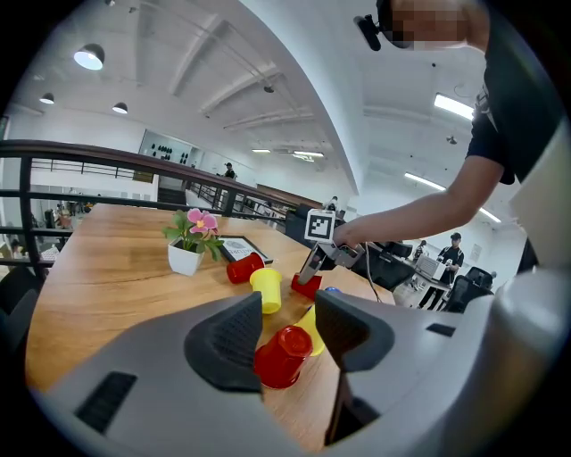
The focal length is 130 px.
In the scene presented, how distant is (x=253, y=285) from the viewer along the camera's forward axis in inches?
10.75

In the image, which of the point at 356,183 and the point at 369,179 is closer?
the point at 356,183

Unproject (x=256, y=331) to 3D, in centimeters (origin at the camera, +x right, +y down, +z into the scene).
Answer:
(-2.0, 7.5, 8.2)

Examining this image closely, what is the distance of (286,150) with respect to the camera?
15.981ft

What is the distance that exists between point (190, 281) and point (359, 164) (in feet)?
12.342

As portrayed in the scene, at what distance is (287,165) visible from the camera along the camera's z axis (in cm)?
554.5

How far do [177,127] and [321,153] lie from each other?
5198 mm

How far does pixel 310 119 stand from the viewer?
292.1 centimetres

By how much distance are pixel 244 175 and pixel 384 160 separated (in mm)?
5525

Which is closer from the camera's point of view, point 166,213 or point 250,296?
point 250,296

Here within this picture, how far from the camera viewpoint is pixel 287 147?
4864mm

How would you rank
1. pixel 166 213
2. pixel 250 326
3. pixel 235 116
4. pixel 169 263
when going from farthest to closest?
pixel 235 116 > pixel 166 213 > pixel 169 263 > pixel 250 326

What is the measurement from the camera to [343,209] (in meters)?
4.595

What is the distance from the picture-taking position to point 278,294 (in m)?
0.256

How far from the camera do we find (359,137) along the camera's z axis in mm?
2334

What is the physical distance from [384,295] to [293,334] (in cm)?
60.0

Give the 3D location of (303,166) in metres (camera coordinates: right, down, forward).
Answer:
(0.775, -2.528, 5.241)
